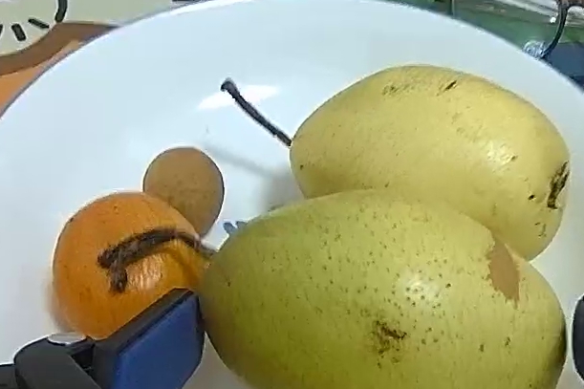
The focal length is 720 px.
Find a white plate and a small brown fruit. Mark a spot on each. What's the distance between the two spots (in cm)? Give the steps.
White plate: pixel (64, 112), depth ≈ 21.3 cm
Small brown fruit: pixel (183, 181), depth ≈ 20.3 cm
Offset in the image plane ≈ 4.9 cm
Depth offset = 21.3 − 20.3 = 1.0 cm
Total distance = √(offset in the image plane² + depth offset²) = √(4.9² + 1.0²) = 5.0 cm
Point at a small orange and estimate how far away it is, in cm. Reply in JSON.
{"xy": [121, 255], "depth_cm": 16.0}
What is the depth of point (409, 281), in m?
0.117
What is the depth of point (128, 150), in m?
0.226
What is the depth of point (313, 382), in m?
0.116
